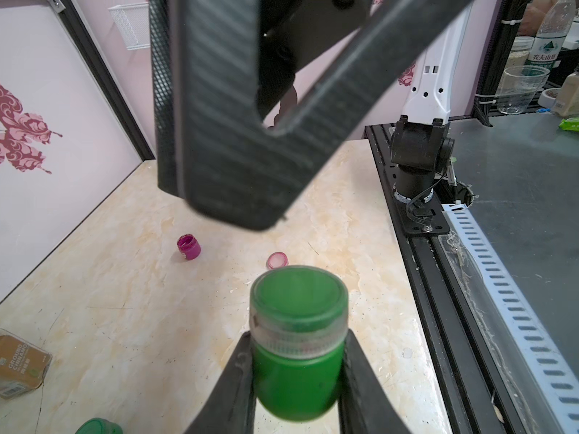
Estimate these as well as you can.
depth of pixel 518,404 (inches): 10
pixel 193,388 camera distance (inches): 12
farther item, the green paint jar at 298,379 vs the open magenta jar at 188,247: open magenta jar
pixel 158,226 depth value (inches): 21
pixel 341,318 z distance from camera (inches): 3
line length the open magenta jar at 188,247 to the green paint jar at 298,379 (inches): 16
estimated depth of pixel 172,249 (inches): 19
pixel 422,351 z-depth (inches): 11
